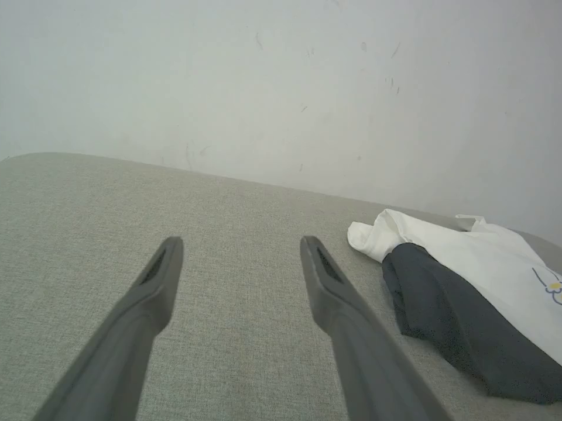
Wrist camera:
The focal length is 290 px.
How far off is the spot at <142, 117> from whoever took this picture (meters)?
Estimated at 0.588 m.

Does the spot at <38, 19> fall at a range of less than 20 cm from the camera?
no

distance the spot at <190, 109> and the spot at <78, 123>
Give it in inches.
I get 10.0 in.

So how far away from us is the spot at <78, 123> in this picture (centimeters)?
Estimated at 58.2 cm.

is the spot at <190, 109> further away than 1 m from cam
no

